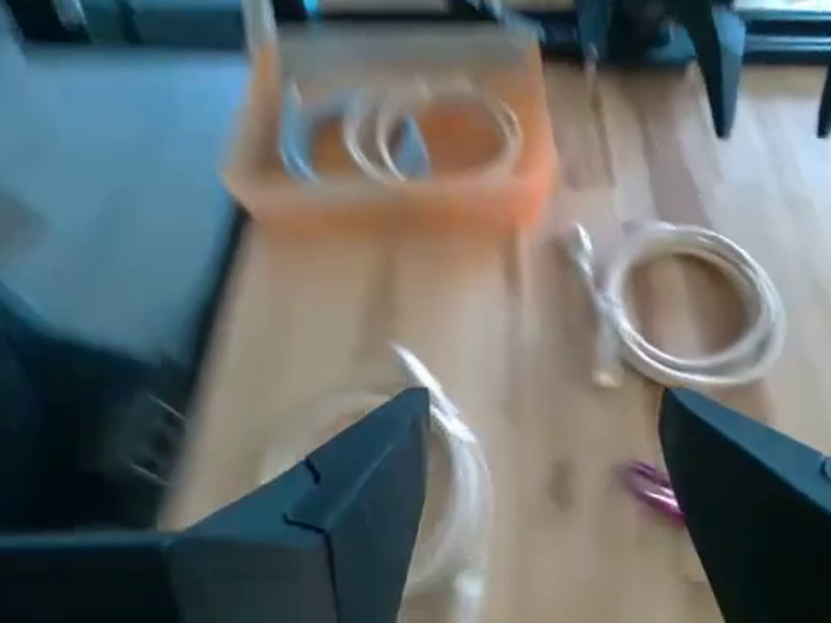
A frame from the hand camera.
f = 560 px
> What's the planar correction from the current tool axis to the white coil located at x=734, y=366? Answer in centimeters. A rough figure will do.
16 right, 13 down
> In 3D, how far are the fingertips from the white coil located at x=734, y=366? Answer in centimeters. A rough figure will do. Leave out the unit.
35
